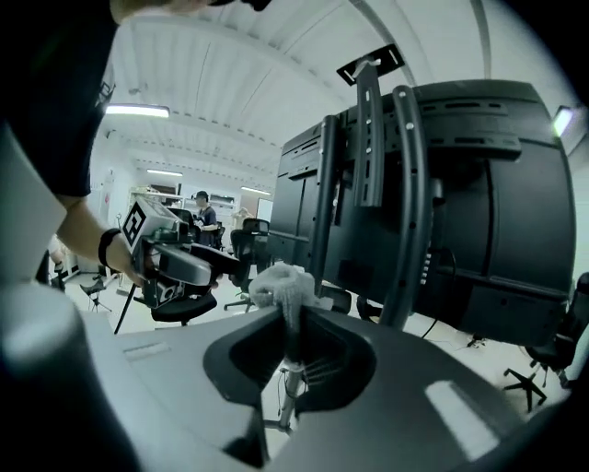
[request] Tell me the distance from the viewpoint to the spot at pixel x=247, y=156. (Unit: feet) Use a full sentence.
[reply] The spot at pixel x=247, y=156 sits 11 feet from the camera.
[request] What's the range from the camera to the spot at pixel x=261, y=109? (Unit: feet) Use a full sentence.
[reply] The z-distance from the camera to the spot at pixel x=261, y=109 is 6 feet.
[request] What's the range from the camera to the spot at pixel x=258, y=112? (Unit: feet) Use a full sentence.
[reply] Along the camera's viewing axis, the spot at pixel x=258, y=112 is 6 feet out.
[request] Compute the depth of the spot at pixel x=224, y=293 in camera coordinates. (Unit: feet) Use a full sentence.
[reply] The spot at pixel x=224, y=293 appears at a camera distance of 7 feet.
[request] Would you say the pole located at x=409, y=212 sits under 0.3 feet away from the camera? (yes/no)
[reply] no
